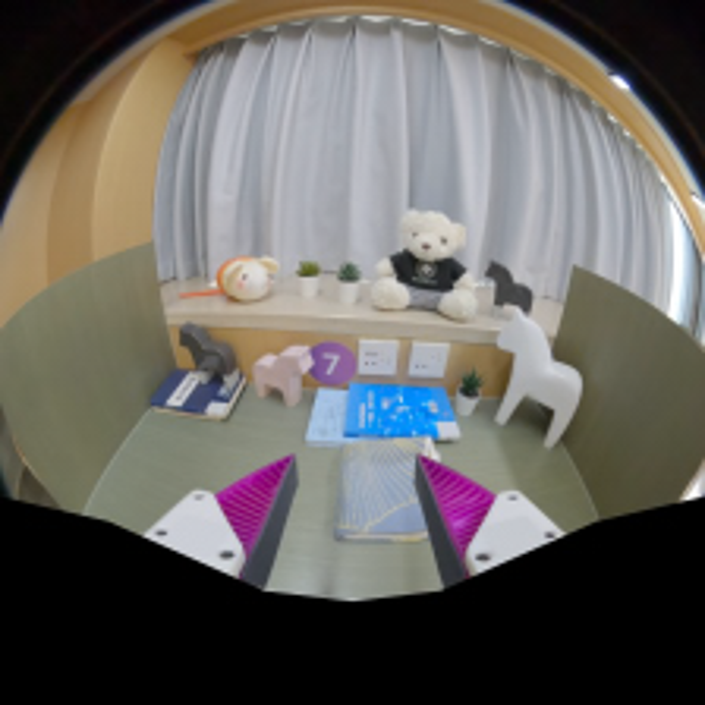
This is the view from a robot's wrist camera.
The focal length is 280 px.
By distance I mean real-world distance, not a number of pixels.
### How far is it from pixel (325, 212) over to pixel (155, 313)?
approx. 69 centimetres

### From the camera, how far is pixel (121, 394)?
approx. 45 centimetres

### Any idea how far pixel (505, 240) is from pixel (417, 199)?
approx. 39 centimetres

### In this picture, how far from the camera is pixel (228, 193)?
approx. 76 centimetres

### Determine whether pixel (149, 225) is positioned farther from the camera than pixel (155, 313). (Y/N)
Y

